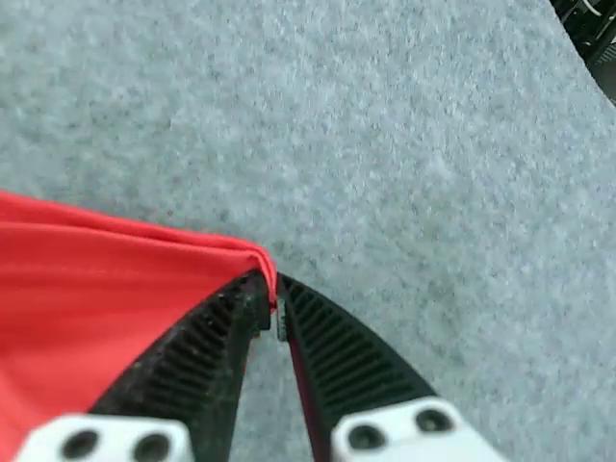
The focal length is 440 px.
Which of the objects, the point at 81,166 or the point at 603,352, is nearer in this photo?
the point at 81,166

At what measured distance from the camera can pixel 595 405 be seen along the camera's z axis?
0.797ft

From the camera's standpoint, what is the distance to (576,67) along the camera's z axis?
8.75 inches

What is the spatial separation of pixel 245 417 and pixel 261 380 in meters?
0.01

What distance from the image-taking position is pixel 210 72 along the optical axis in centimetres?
16.9

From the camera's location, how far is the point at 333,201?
184mm

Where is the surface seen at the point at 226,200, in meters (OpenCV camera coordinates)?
(-0.030, -0.010, 0.173)

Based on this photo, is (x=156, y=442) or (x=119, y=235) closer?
(x=156, y=442)

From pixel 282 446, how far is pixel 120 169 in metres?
0.12

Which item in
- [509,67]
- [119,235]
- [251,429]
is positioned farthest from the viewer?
[509,67]

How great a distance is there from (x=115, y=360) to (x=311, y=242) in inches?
3.29

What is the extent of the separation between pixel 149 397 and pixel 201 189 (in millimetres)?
97

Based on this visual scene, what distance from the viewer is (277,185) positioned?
179 mm

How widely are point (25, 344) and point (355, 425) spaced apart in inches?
4.50

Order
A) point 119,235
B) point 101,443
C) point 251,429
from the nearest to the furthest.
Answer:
point 101,443, point 119,235, point 251,429

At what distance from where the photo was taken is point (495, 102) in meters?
0.21

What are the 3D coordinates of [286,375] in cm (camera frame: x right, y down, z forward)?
(-0.7, 6.1, 17.7)

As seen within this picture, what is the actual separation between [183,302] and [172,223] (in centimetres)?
3.2

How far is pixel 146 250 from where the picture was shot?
0.14 meters

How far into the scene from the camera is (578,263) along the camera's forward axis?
228mm

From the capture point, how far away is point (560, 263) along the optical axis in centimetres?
22.3

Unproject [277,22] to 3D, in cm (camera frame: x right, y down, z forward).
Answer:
(-1.0, -8.2, 17.7)

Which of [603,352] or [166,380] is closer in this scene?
[166,380]
